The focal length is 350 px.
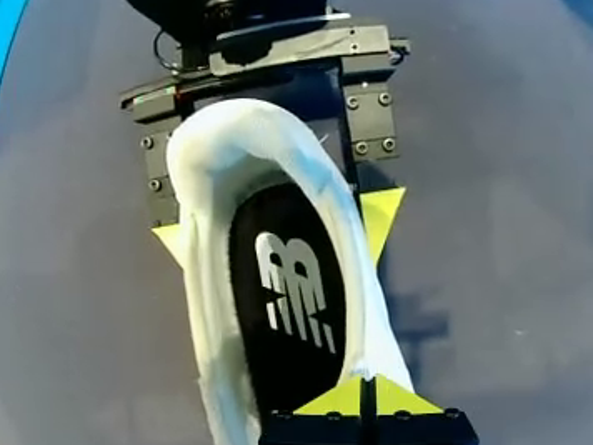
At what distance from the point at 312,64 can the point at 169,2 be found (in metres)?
0.065

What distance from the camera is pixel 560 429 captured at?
164 millimetres

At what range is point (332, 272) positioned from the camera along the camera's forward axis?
156 mm

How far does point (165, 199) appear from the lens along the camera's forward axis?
0.504 feet

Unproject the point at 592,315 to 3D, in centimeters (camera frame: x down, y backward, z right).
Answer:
(6.5, -17.5, 20.2)

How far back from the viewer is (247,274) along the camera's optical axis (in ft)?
0.546

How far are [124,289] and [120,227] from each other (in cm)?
4.0

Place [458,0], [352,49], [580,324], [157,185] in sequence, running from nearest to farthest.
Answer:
[352,49] → [157,185] → [580,324] → [458,0]

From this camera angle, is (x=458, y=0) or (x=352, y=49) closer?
(x=352, y=49)

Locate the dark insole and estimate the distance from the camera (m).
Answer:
[285,317], 0.163 m

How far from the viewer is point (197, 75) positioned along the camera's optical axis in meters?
0.146

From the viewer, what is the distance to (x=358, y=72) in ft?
0.441

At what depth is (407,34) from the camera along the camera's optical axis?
0.718 feet

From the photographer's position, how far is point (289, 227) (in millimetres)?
160

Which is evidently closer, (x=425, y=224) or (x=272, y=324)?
(x=272, y=324)

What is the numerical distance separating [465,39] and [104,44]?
0.296 m

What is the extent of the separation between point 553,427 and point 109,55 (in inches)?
17.58

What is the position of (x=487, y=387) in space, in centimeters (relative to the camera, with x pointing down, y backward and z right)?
(10.3, -17.8, 11.4)
